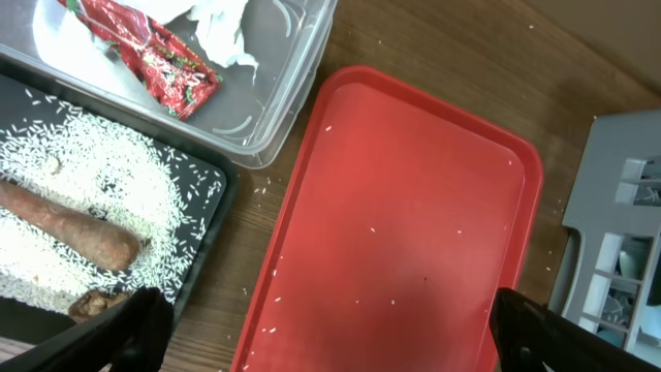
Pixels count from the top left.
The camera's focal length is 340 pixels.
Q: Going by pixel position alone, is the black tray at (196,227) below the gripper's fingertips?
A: No.
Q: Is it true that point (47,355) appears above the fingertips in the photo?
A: No.
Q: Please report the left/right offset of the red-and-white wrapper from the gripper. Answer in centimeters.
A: About 15.0 cm left, I think.
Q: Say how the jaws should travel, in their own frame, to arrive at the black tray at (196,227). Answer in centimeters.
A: Go 12.5 cm left, 9.8 cm down and 19.1 cm forward.
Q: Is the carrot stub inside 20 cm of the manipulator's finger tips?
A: No.
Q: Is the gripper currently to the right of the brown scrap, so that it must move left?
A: Yes.
